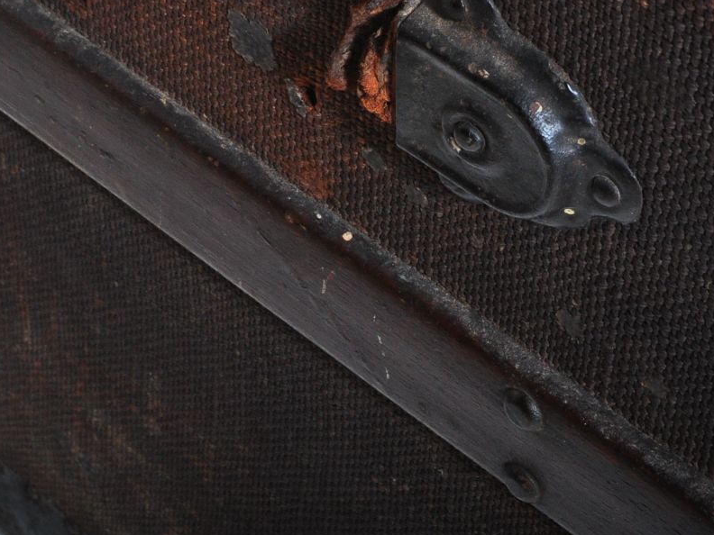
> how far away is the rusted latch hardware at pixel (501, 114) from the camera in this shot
628mm
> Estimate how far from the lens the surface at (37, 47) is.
768mm
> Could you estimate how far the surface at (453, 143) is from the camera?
644mm
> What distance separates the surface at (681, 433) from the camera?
664mm
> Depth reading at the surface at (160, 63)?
735mm
